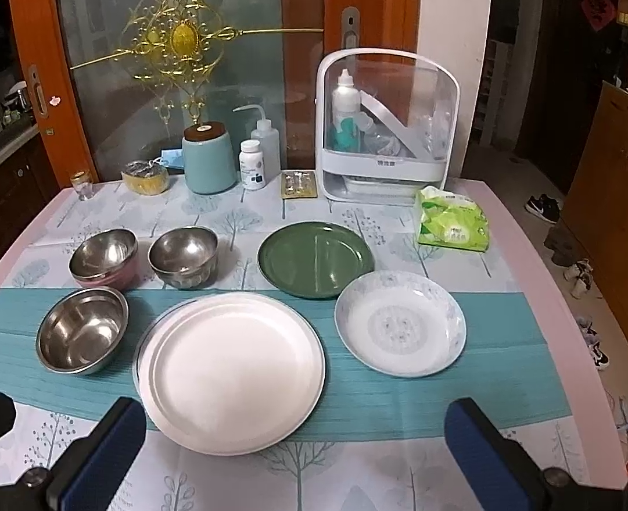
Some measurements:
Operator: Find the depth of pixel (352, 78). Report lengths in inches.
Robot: 23.0 in
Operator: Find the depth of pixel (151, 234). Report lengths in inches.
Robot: 24.6 in
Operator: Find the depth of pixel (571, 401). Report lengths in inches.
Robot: 14.5 in
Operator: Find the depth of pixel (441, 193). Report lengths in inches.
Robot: 23.8 in
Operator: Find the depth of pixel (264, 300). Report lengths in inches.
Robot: 18.9 in
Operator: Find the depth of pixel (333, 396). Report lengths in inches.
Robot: 15.4 in
